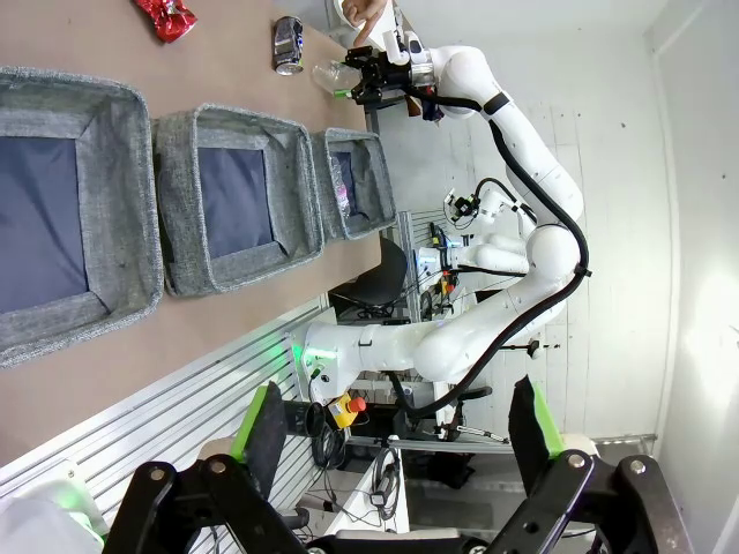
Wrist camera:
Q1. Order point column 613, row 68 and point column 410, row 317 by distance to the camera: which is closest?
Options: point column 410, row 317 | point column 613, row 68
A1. point column 410, row 317

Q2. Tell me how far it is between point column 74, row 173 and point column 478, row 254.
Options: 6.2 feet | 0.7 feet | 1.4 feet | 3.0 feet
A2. 6.2 feet

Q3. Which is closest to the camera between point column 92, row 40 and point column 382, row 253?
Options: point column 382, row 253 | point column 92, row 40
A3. point column 92, row 40

